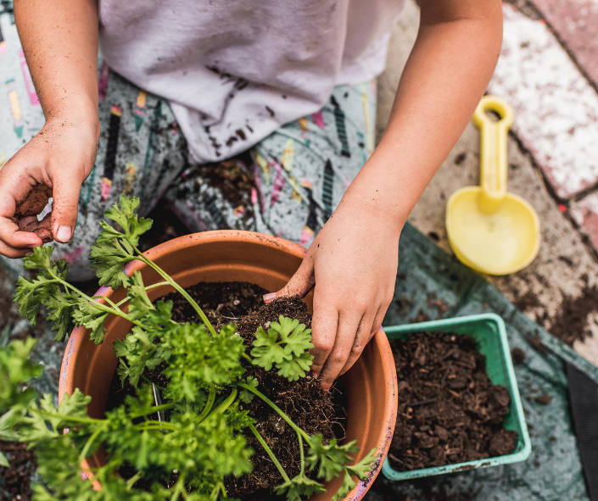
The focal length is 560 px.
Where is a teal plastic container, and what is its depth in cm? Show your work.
Position in the image: (497, 375)
Edges: (473, 314), (478, 467)
Apparent size = √((478 − 473)² + (467 − 314)²) = 153 px
Physical size ≈ 10.9 cm
Depth = focal length × physical size / apparent size = 560 × 10.9 / 153 = 39.9 cm
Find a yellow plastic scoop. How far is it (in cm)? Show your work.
Position in the image: (490, 206)
Edges: (490, 96), (494, 274)
Apparent size = √((494 − 490)² + (274 − 96)²) = 178 px
Physical size ≈ 15.9 cm
Depth = focal length × physical size / apparent size = 560 × 15.9 / 178 = 50.0 cm
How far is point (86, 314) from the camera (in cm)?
27.5
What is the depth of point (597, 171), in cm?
53.4
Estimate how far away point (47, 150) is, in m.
0.285
